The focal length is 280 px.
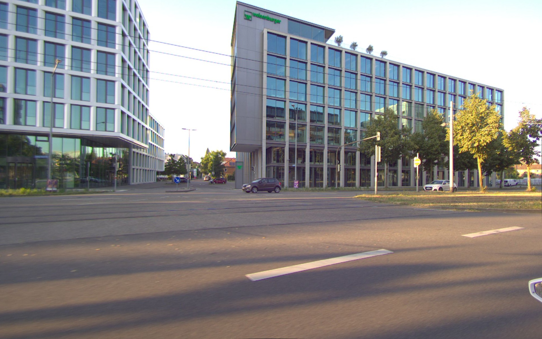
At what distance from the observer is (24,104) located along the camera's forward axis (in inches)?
1256

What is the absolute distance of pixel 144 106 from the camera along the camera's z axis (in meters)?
50.8

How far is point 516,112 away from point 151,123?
78093 millimetres

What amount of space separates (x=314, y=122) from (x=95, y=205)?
136ft

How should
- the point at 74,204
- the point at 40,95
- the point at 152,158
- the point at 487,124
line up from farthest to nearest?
the point at 152,158
the point at 40,95
the point at 487,124
the point at 74,204

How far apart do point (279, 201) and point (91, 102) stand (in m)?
32.3

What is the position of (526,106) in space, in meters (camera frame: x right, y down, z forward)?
(31.64, -7.75, 34.75)

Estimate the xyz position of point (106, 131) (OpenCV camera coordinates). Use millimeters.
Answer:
(-20981, -4830, 35099)

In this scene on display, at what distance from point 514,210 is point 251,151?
47021 millimetres

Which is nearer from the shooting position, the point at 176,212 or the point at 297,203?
the point at 176,212

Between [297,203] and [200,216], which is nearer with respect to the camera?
[200,216]

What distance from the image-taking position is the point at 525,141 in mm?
33551

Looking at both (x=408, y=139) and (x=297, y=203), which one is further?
(x=408, y=139)

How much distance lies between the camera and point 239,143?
46.7 meters

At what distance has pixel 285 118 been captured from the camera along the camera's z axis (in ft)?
152

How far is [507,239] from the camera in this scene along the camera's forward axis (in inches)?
255

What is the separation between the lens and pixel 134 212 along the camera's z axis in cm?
909

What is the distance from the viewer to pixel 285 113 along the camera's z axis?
151 ft

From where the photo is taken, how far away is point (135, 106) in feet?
143

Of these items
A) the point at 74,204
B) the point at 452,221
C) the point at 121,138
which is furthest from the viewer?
the point at 121,138

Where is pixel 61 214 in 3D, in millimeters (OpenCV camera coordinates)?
(-6541, 1273, 8611)

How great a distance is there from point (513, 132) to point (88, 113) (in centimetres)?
5312

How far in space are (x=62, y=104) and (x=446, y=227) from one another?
133ft
